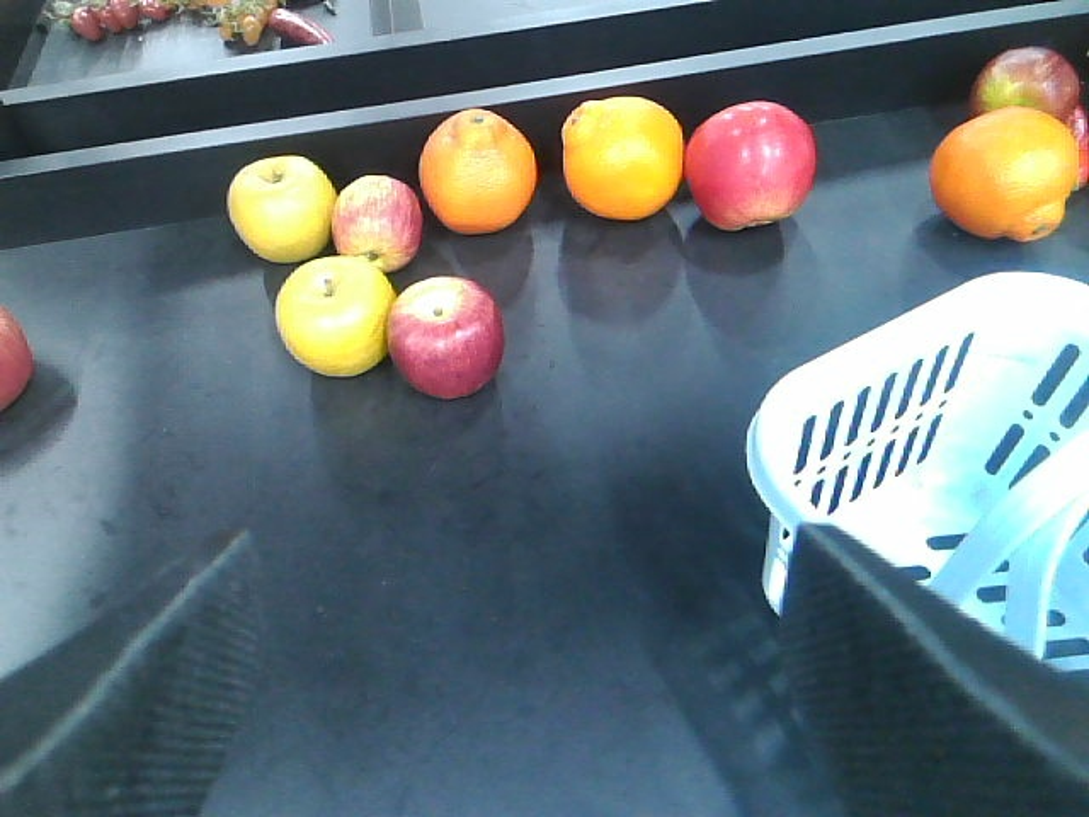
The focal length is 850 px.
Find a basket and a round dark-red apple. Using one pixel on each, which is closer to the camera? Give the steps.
Basket: at (931, 438), depth: about 48.0 cm
Round dark-red apple: at (751, 157), depth: about 59.7 cm
Comparison: 48.0 < 59.7
Closer: basket
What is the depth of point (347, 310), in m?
0.553
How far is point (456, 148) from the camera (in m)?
0.626
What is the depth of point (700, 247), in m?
0.654
